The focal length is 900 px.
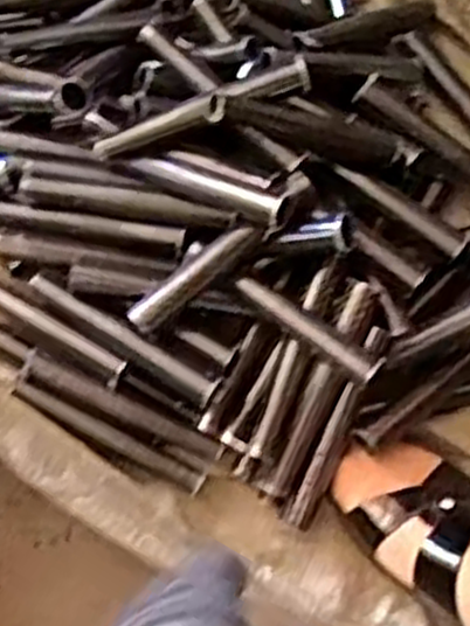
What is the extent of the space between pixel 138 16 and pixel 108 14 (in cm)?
2.7

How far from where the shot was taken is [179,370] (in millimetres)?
608

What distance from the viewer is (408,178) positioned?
666 mm

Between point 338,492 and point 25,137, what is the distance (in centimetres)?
33.8

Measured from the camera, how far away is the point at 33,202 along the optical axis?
626mm

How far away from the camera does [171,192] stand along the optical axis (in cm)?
62.0

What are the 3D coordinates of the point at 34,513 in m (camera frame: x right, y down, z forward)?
(-0.144, 0.142, 0.642)

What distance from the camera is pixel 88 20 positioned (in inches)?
26.38

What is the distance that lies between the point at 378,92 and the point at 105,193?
21.6 centimetres

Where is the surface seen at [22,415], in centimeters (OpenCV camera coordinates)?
(-14.3, 6.9, 60.2)

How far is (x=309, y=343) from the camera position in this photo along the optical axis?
608mm

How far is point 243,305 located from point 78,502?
0.571 ft

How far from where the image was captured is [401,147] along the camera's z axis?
0.667 metres

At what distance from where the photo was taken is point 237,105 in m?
0.592

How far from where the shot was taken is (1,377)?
646mm

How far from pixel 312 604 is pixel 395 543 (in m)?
0.075

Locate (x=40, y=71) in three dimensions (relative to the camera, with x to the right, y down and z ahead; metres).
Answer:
(-0.146, -0.182, 0.657)
